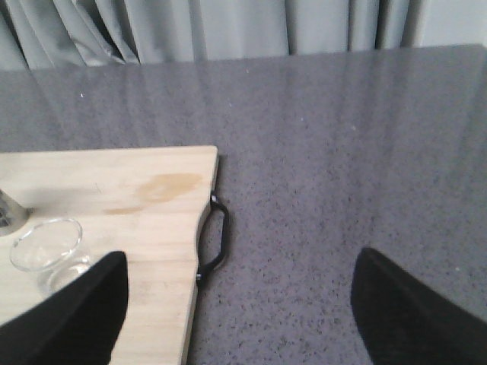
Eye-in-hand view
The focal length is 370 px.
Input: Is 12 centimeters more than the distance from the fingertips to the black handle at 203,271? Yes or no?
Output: no
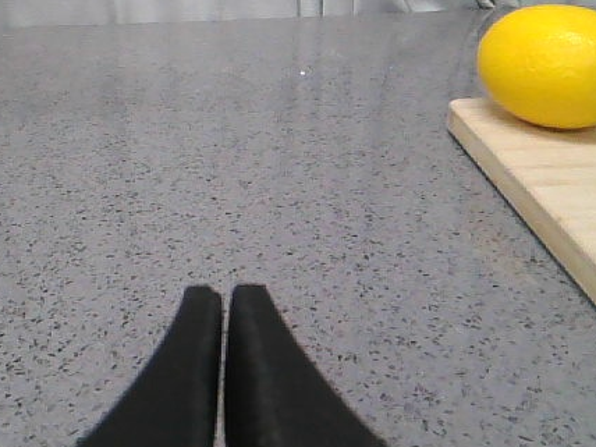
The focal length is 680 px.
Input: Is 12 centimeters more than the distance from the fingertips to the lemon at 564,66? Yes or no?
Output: no
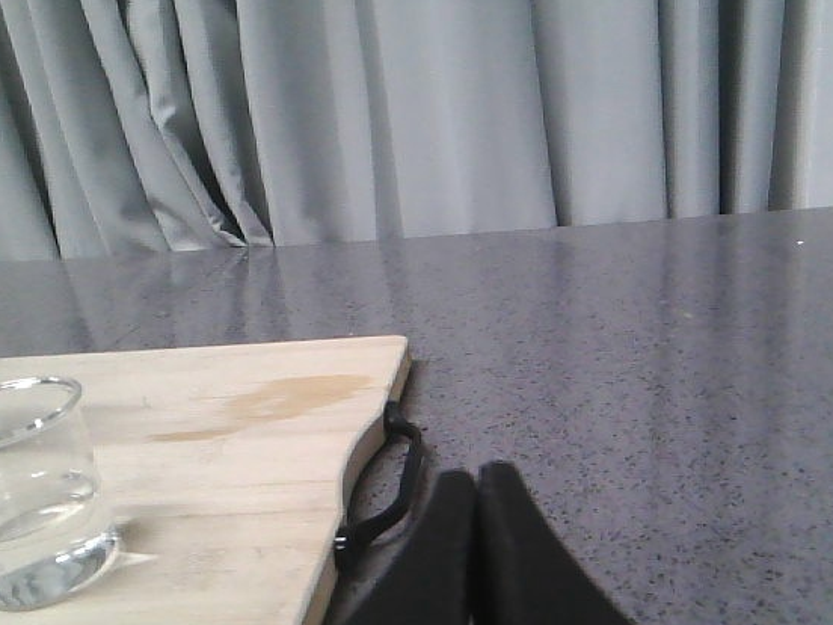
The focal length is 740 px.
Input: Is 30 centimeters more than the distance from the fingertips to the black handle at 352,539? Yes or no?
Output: yes
